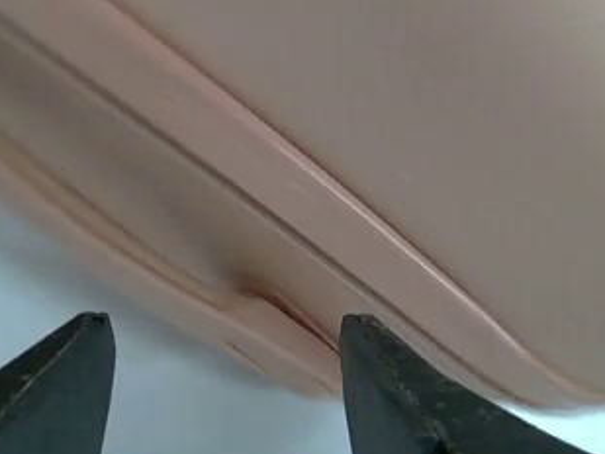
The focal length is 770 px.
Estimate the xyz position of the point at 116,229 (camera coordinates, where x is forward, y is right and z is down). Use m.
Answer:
(0.225, -0.056, 0.001)

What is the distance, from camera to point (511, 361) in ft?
0.69

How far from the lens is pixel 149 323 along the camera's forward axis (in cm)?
30.1

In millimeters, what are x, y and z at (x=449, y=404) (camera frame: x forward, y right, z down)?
(98, 18, 22)

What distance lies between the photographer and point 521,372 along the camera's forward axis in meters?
0.21

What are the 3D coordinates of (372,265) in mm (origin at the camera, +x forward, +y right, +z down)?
(190, 17, 9)

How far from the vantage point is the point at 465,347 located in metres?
0.20

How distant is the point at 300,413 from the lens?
1.100ft

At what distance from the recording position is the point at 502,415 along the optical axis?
94 millimetres

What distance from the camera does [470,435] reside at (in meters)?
0.09

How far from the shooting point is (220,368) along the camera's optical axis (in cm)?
31.5

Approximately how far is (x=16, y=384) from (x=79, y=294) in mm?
188

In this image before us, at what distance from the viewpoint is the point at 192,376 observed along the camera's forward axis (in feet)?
1.00
